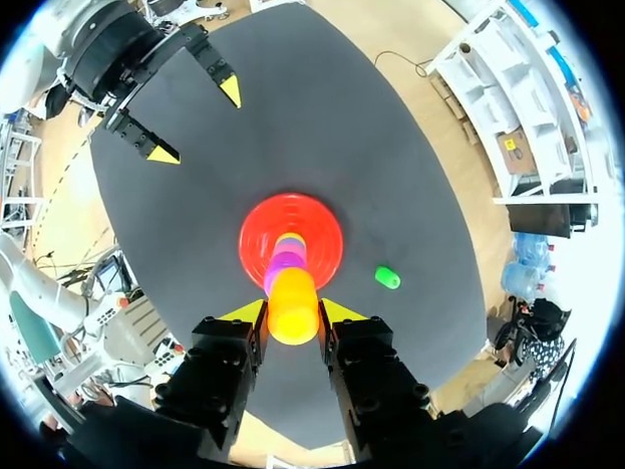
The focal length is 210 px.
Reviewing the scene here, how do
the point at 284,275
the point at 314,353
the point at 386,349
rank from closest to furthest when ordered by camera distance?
the point at 386,349 < the point at 284,275 < the point at 314,353

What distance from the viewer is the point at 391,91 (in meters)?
0.338

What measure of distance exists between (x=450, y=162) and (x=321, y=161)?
4.051ft

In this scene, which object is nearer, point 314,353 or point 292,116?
point 292,116

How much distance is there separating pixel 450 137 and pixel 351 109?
122.6cm

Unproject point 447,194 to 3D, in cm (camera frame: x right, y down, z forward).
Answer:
(28.2, -7.9, 37.1)

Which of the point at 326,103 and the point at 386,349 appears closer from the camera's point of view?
the point at 386,349

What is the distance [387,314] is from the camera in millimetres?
384

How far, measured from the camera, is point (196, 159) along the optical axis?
322mm

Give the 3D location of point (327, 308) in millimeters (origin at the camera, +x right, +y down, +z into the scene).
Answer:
(8, 38, 104)

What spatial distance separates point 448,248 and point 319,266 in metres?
0.282

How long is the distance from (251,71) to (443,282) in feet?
1.926

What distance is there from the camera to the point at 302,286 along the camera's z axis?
0.115 metres

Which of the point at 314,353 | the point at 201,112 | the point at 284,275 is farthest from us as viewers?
the point at 314,353

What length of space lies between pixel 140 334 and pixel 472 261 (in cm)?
87.8

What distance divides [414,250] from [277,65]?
44.9 cm

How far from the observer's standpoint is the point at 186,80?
29.6 centimetres

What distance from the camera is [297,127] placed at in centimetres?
33.3

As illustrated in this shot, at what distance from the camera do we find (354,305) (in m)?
0.376

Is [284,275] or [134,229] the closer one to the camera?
[284,275]

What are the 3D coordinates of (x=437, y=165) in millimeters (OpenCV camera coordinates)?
(258, -137, 362)

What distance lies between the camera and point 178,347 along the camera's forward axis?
1.472 feet

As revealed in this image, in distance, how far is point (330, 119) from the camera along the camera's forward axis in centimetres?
33.6
